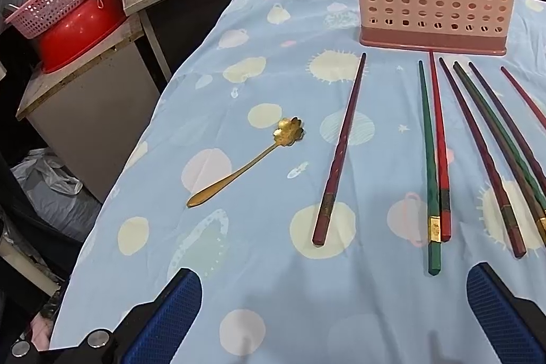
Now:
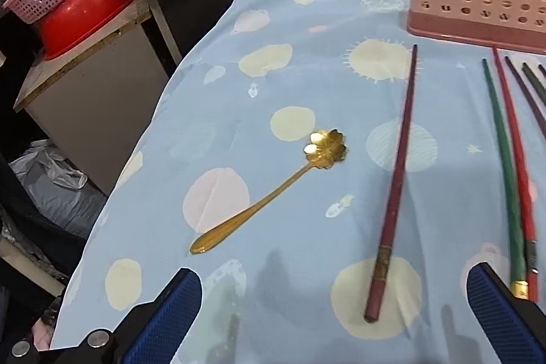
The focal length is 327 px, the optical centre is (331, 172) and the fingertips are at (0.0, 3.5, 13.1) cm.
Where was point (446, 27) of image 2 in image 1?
[391, 37]
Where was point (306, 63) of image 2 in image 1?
[276, 71]
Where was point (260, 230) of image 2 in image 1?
[239, 189]
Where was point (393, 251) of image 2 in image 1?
[335, 198]
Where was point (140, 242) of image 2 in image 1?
[148, 203]
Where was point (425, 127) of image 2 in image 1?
[367, 114]
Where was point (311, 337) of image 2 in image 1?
[275, 259]
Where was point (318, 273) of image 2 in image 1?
[281, 215]
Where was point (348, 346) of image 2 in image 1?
[301, 263]
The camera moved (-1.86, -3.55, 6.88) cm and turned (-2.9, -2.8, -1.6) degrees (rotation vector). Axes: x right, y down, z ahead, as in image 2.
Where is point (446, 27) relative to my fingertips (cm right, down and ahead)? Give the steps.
Match in image 1: (391, 37)
Lens distortion: too large to triangulate
Depth ≈ 28.1 cm
Right of the camera ≈ 11.2 cm
Down from the camera ≈ -14.0 cm
From the fingertips = (right, down, depth) - fingertips = (11.2, -14.0, 28.1) - (0.0, 3.5, 13.1) = (11.2, -17.5, 15.0) cm
Between the fingers? no
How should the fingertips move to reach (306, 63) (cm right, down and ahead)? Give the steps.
Match in image 1: (276, 71)
Lens distortion: too large to triangulate
Depth ≈ 27.9 cm
Right of the camera ≈ -2.3 cm
Down from the camera ≈ -9.7 cm
From the fingertips = (right, down, depth) - fingertips = (-2.3, -9.7, 27.9) - (0.0, 3.5, 13.1) = (-2.3, -13.2, 14.8) cm
Between the fingers? no
